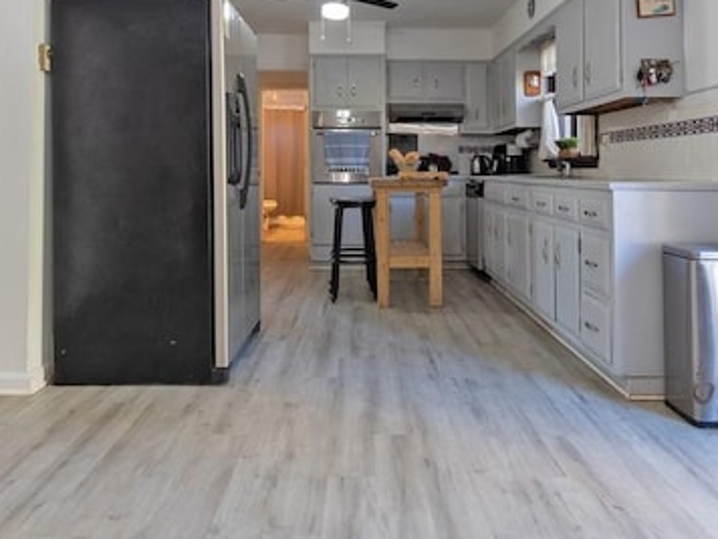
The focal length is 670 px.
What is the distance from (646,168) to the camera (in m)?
4.00

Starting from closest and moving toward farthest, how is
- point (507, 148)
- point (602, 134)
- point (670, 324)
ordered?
1. point (670, 324)
2. point (602, 134)
3. point (507, 148)

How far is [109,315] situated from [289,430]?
3.51 ft

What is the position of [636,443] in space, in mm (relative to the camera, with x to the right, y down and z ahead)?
(947, 594, 2418)

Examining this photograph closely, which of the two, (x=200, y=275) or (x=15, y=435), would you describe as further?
(x=200, y=275)

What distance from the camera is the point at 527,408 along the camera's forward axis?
108 inches

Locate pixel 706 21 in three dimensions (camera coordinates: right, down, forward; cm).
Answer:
(168, -121, 335)

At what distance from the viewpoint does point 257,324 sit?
396 cm

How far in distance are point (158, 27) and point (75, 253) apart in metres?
1.08

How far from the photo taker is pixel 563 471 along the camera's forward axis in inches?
84.6

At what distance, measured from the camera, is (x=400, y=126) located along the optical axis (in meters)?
7.25

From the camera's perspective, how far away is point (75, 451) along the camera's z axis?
2216 mm

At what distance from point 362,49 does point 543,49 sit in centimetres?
190

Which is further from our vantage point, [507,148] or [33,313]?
[507,148]

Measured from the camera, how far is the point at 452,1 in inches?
235

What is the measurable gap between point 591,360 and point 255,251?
6.10 feet

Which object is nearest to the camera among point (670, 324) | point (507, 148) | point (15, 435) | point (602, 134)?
point (15, 435)

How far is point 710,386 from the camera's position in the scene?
258cm

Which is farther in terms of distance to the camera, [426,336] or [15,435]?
[426,336]

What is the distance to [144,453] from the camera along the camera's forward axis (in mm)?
2216

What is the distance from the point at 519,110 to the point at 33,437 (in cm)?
514

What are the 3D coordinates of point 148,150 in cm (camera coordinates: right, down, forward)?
(-95, -53, 292)

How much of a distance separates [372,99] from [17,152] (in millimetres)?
4696
